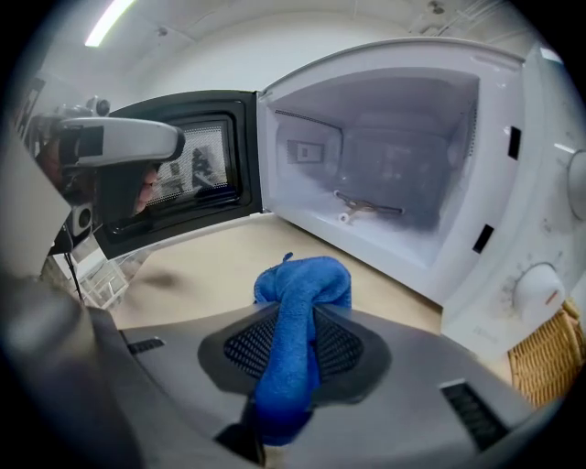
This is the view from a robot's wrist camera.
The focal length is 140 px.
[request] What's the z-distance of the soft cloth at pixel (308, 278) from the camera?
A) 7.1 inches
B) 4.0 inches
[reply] B
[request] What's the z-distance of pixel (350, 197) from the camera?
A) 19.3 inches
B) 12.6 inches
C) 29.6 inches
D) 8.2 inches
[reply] B
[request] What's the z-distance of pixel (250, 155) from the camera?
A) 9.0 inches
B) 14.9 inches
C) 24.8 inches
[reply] A
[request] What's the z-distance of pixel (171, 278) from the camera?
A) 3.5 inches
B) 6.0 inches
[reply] B
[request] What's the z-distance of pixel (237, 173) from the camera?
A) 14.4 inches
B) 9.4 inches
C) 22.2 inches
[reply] B
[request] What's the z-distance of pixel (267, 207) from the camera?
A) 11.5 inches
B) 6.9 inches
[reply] A
